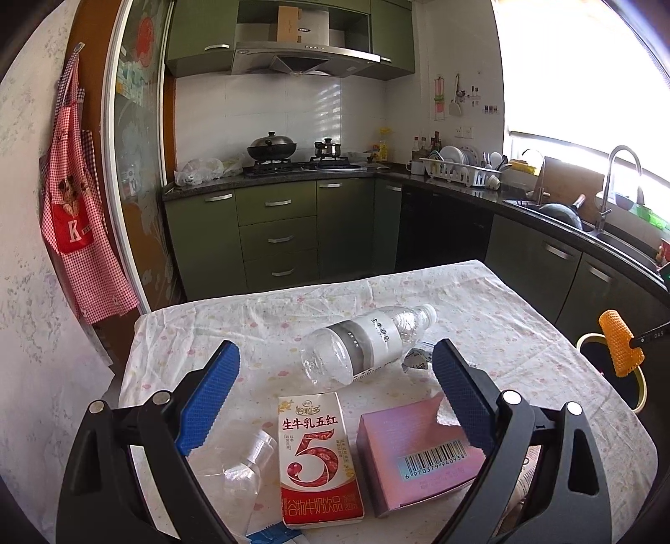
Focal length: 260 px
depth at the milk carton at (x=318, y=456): 0.5 feet.
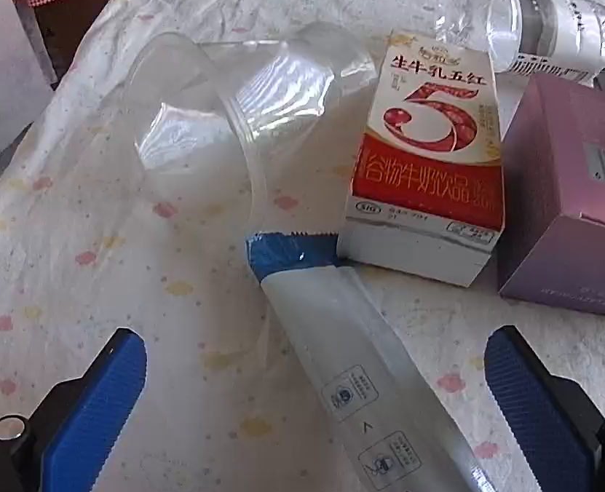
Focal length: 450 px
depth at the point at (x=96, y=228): 0.6 feet.
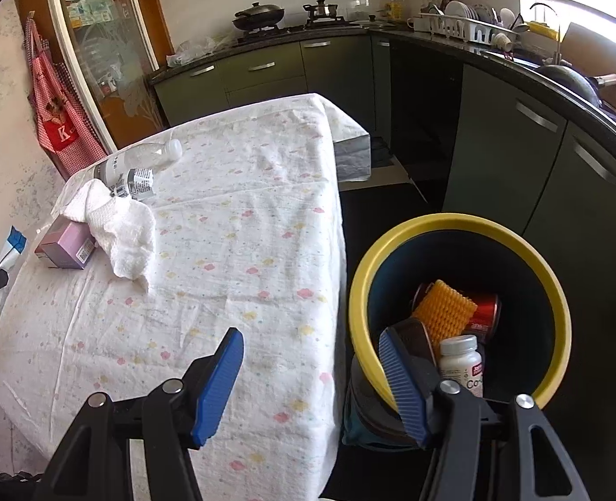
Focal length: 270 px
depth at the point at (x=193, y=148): 1.3 feet.
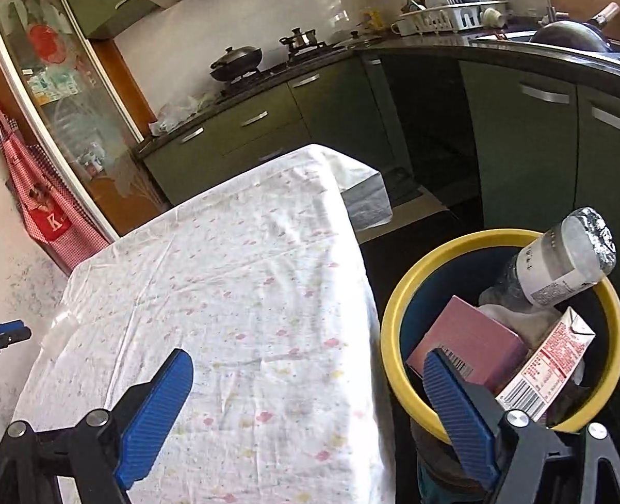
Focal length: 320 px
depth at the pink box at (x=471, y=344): 0.7 feet.
